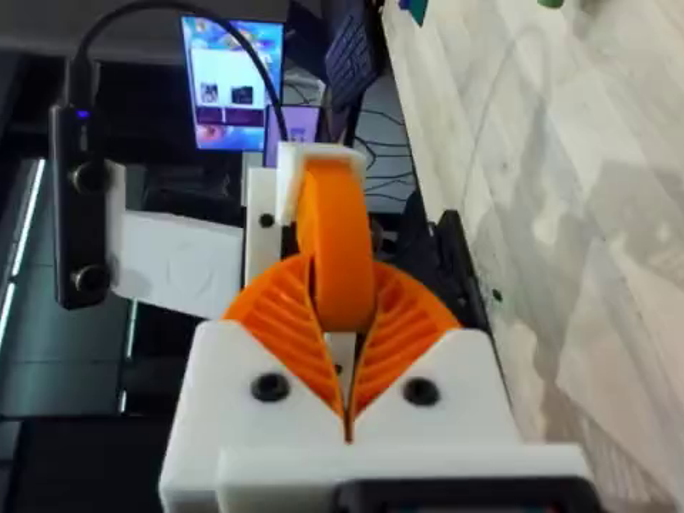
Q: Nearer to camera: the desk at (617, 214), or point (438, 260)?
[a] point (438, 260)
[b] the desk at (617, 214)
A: b
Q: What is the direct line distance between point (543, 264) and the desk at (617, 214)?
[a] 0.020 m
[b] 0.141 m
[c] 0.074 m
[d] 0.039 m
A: c
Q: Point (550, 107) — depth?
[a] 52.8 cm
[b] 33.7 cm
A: b
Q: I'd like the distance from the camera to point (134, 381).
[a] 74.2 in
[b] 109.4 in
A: b
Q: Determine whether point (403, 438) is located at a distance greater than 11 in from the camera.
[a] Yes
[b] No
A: b
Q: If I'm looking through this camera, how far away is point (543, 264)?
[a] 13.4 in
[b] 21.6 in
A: a
